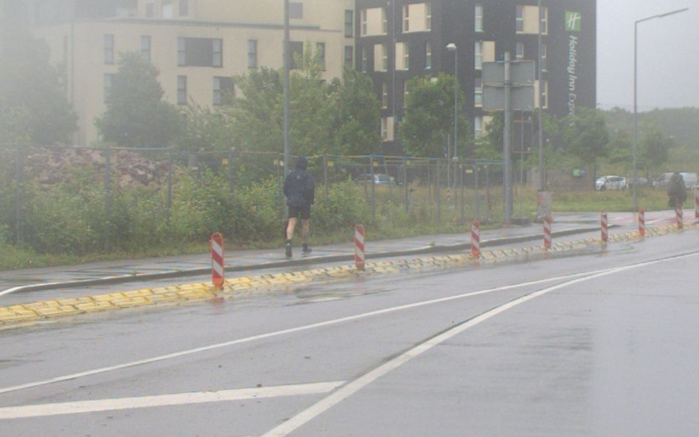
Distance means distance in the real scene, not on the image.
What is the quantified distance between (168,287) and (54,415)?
642 inches

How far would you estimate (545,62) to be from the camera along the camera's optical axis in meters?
73.4

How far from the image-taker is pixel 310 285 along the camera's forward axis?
35.0 meters

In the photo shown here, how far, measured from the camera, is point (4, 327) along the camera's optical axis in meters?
24.9

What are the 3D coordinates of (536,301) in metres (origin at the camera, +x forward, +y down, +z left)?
(28.52, 0.95, -2.16)

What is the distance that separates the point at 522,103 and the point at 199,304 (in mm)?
44487

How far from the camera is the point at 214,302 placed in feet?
103

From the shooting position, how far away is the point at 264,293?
32913 mm

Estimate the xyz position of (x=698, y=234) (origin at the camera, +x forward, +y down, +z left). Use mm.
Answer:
(72955, 476, -10354)

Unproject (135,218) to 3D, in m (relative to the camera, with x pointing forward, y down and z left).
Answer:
(44.23, 0.01, 3.82)

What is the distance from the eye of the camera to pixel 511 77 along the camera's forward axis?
73.7 meters

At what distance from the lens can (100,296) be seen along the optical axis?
29.0 m

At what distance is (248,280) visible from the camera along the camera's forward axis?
31908 millimetres

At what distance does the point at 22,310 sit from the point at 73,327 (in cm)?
54

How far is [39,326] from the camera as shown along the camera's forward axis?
2477cm
